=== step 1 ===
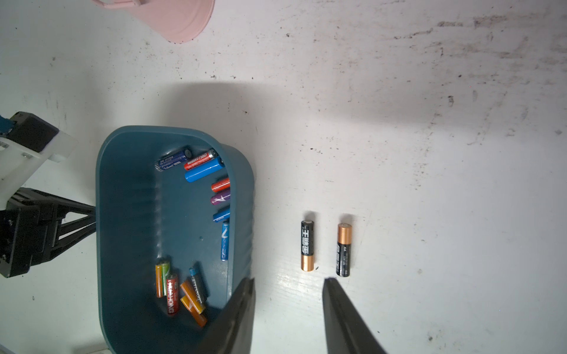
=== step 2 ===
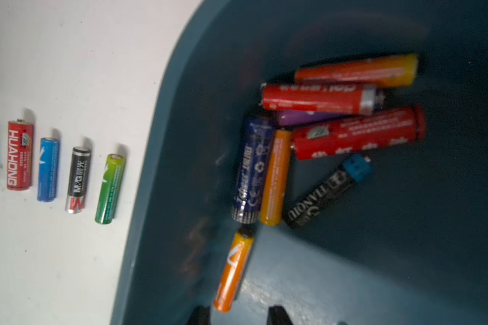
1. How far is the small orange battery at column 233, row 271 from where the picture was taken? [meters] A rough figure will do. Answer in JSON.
{"value_m": 0.13}
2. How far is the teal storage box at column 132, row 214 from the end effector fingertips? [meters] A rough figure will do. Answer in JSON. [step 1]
{"value_m": 0.24}
